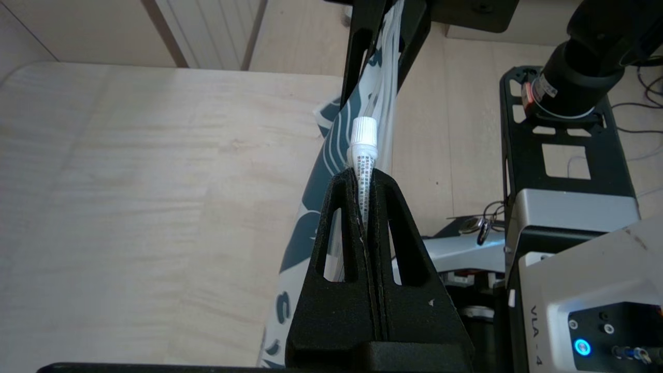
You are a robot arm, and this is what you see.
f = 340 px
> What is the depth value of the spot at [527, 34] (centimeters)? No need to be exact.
132 cm
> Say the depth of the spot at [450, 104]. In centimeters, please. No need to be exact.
123 cm
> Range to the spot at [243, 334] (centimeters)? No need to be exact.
23 cm
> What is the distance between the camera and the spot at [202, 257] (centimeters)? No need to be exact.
25 cm
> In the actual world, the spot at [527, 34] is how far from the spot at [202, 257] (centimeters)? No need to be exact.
153 cm
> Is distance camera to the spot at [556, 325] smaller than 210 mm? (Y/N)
N
